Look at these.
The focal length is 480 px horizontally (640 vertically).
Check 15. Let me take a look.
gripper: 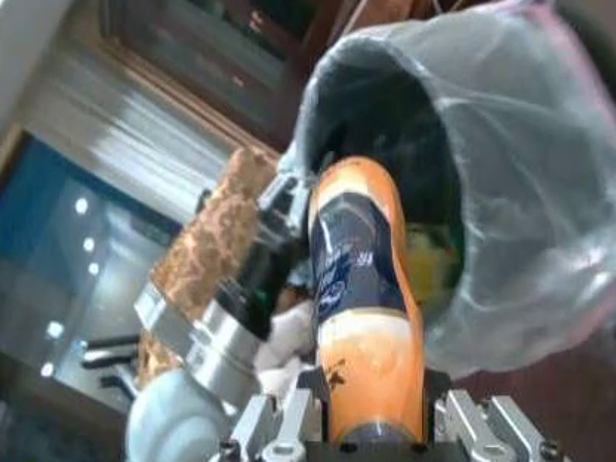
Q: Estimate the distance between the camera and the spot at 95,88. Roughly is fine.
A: 3.5 m
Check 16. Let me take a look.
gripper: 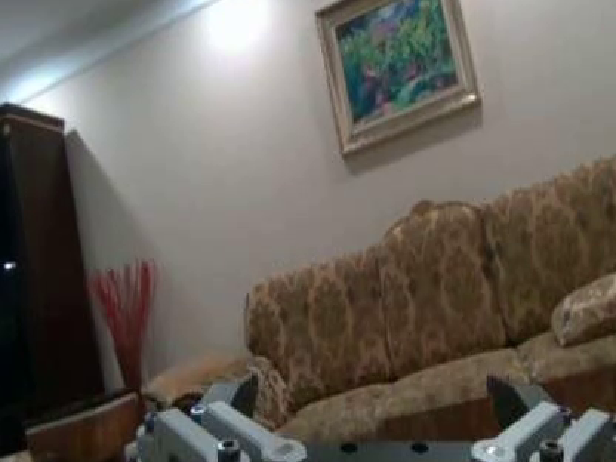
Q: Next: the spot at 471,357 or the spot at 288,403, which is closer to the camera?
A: the spot at 471,357
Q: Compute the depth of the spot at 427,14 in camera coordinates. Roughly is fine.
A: 2.6 m
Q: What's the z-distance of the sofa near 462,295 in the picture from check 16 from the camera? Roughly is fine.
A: 2.2 m
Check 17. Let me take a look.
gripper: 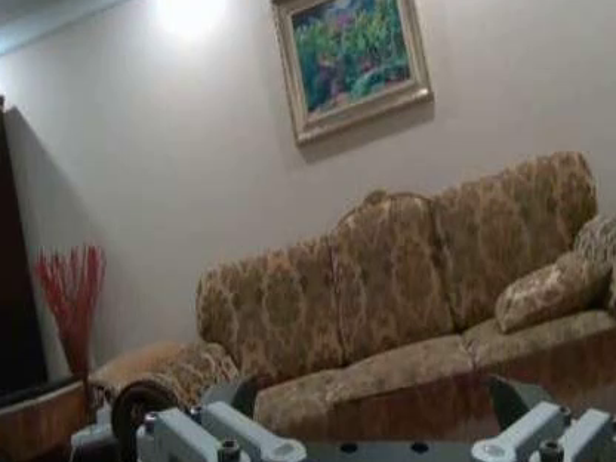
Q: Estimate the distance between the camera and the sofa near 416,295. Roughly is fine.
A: 2.3 m
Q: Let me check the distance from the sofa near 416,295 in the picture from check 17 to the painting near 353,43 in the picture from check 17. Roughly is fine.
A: 1.2 m
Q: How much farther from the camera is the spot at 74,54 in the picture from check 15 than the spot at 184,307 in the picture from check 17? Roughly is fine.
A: 0.5 m
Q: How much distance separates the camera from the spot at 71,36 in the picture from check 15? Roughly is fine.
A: 3.4 m
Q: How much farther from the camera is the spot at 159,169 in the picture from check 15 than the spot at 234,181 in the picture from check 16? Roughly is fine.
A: 0.6 m
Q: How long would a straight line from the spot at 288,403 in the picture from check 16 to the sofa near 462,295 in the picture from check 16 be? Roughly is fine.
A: 0.9 m
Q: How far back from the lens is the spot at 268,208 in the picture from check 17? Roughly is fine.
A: 2.9 m
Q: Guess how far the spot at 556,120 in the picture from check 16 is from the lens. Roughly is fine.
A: 2.4 m
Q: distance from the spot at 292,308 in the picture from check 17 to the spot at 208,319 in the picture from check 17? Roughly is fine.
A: 0.5 m
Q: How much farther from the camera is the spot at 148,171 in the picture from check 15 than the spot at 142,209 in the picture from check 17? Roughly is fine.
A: 0.5 m
